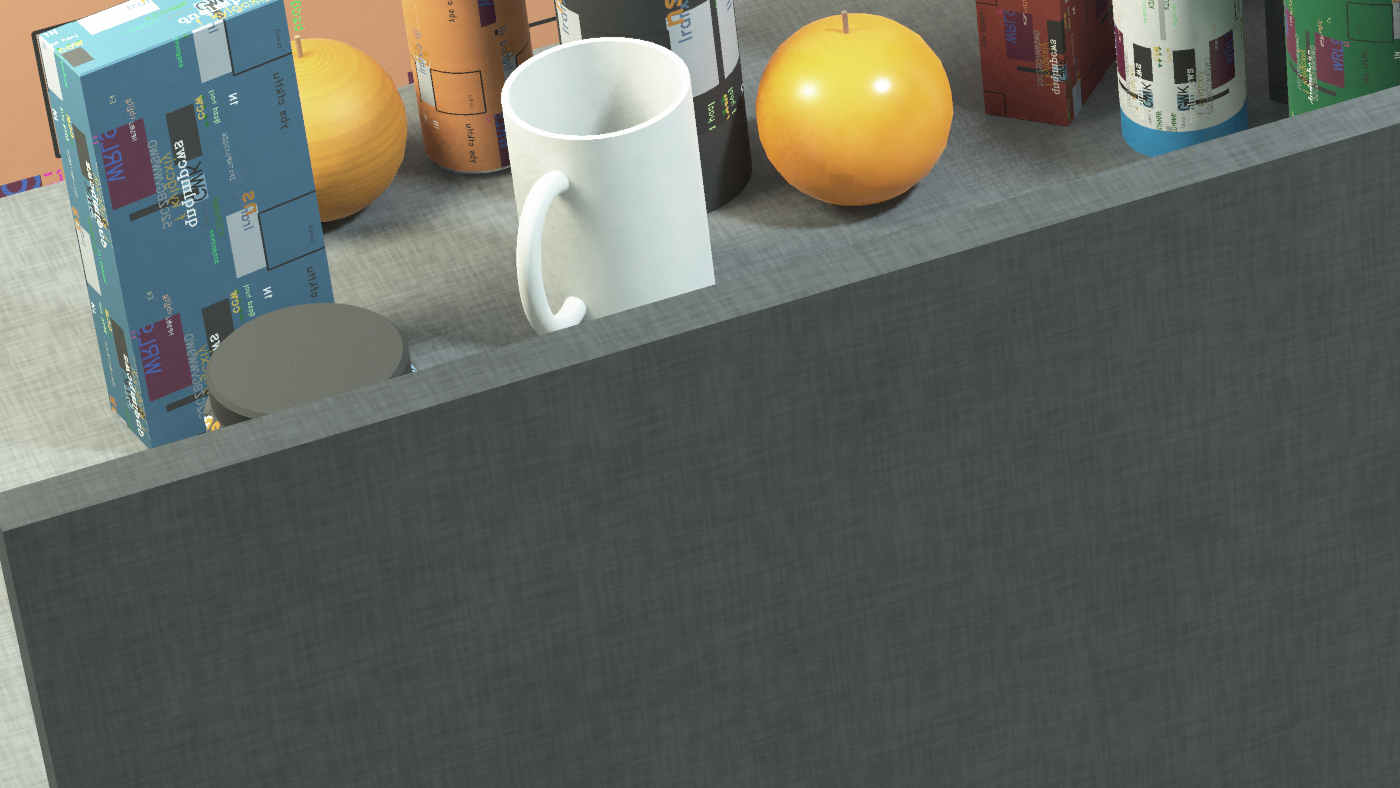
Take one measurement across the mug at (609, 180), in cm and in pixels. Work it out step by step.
Actual size ≈ 7.7 cm
Edges: (515, 192), (701, 170)
Apparent size = √((701 - 515)² + (192 - 170)²) = 187 px
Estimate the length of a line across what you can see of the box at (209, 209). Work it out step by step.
Actual size ≈ 9.8 cm
Edges: (77, 236), (314, 189)
Apparent size = √((314 - 77)² + (236 - 189)²) = 242 px
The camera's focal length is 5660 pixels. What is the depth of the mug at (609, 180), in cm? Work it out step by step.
Depth = focal length · actual size / apparent size = 5660 · 7.7 / 187 = 233.1 cm
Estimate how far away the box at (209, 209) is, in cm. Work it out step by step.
Depth = focal length · actual size / apparent size = 5660 · 9.8 / 242 = 229.2 cm
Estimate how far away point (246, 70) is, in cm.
226.9
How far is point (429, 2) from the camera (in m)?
2.430
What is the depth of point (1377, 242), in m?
1.815
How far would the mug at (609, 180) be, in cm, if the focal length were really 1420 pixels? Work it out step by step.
Depth = focal length · actual size / apparent size = 1420 · 7.7 / 187 = 58.5 cm
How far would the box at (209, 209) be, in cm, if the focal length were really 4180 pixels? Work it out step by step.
Depth = focal length · actual size / apparent size = 4180 · 9.8 / 242 = 169.3 cm
